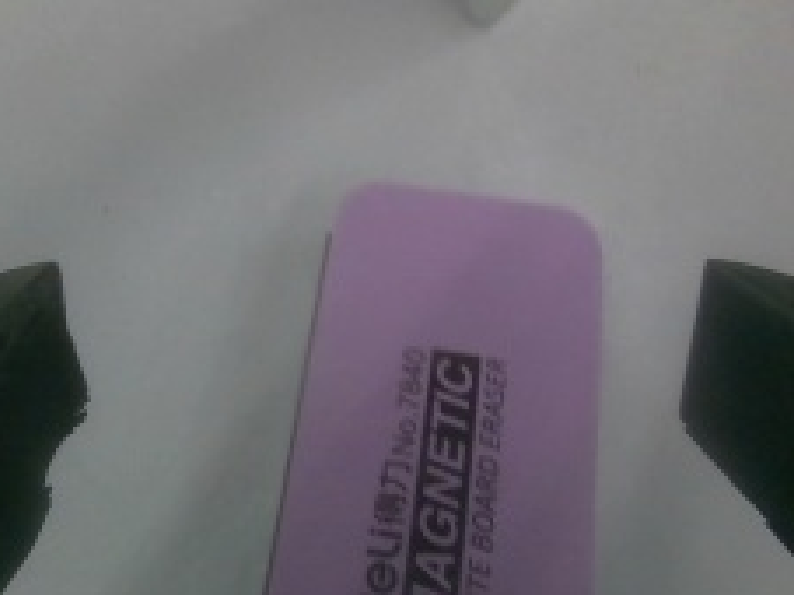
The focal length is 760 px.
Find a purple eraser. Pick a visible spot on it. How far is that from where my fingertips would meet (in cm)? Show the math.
Where the fingertips would meet: at (369, 302), depth ≈ 11.4 cm
Purple eraser: at (431, 575), depth ≈ 11.7 cm
Forward = object depth - fingertip depth = 11.7 - 11.4 = 0.3 cm
Right of the fingertips ≈ 1.0 cm
Down from the fingertips ≈ 4.2 cm
Total distance = √(forward² + right² + down²) = √(0.3² + 1.0² + 4.2²) = 4.3 cm
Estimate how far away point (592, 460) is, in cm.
12.4
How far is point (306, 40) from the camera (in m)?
0.20
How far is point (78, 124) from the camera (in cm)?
19.3
